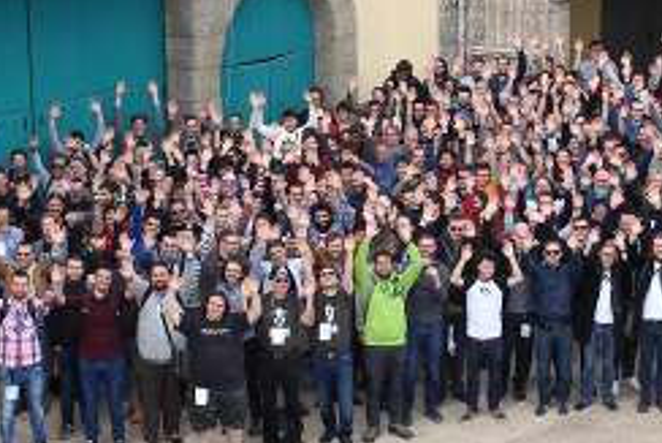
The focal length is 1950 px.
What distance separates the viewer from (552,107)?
18745mm

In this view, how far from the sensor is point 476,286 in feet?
47.4

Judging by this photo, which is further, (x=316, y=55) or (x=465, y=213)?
(x=316, y=55)

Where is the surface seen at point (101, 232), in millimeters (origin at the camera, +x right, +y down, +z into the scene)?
(-1780, 83, 15386)

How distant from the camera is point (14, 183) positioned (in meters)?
16.6

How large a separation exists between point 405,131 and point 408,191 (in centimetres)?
169

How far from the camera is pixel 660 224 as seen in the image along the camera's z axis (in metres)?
15.1

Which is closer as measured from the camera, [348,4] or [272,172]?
[272,172]

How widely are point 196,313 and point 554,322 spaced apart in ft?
9.14

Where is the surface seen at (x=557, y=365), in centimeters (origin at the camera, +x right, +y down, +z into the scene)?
(172, 110, 1477)

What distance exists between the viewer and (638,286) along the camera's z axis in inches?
572

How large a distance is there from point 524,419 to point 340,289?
193 cm

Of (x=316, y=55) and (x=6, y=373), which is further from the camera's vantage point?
(x=316, y=55)

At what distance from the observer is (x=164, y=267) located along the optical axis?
45.5 ft

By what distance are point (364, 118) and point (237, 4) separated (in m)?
2.07

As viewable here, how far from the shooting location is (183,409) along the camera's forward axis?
15169mm

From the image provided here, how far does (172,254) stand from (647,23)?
11454 mm

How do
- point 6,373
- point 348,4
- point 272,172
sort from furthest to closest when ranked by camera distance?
1. point 348,4
2. point 272,172
3. point 6,373

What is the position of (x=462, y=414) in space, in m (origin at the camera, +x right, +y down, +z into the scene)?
(1.01, 1.48, 14.92)

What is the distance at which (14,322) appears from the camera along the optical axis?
14080 mm

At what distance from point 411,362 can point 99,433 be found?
92.5 inches

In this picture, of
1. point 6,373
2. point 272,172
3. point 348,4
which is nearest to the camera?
point 6,373

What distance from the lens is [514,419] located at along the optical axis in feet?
48.7
